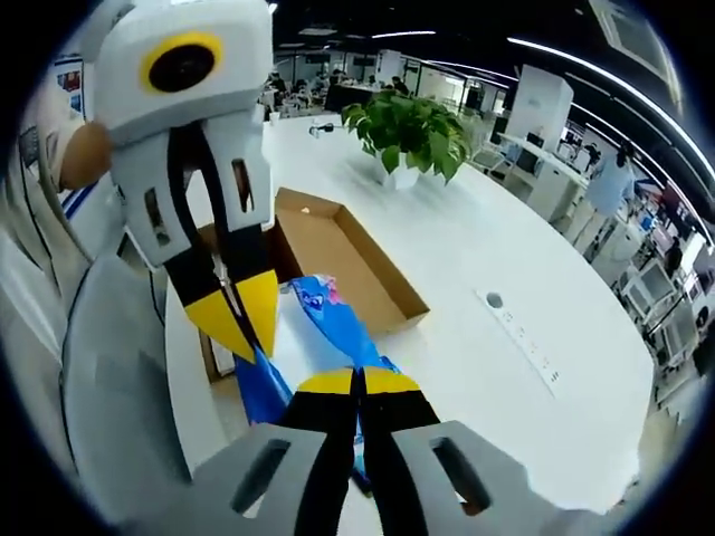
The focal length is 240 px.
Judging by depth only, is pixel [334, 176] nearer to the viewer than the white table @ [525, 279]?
Nope
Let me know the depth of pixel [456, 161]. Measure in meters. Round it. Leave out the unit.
0.55
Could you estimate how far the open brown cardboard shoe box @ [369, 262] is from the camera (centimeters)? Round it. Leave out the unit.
43
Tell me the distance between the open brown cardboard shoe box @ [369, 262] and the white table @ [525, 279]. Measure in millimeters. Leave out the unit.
385
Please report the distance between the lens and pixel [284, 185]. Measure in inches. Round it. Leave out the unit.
25
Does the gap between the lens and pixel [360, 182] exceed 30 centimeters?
Yep
